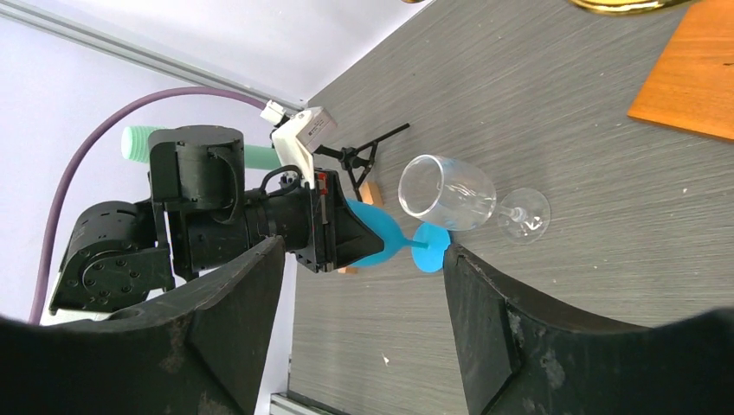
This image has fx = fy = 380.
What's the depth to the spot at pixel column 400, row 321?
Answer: About 58.2 cm.
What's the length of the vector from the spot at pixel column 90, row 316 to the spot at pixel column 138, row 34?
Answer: About 71.6 cm.
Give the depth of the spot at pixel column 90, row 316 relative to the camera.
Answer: About 27.0 cm.
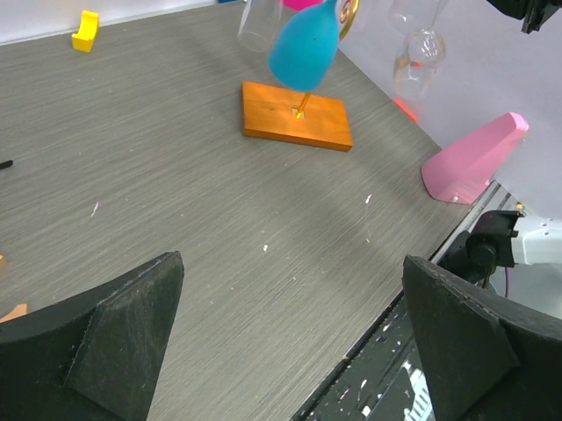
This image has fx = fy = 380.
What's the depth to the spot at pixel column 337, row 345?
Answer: About 53.3 cm.
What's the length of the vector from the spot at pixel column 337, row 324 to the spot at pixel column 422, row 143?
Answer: About 48.9 cm.
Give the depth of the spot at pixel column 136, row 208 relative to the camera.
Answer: About 54.4 cm.
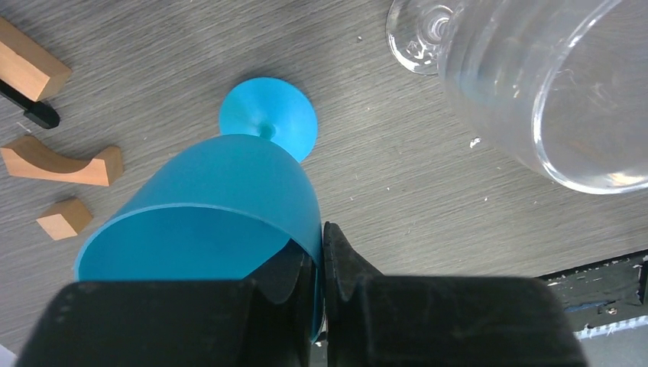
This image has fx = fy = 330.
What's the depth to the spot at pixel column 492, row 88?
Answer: About 9.6 cm.
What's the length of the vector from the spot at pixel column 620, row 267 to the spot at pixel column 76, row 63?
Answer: About 55.1 cm.
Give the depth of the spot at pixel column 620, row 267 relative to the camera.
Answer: About 35.9 cm.
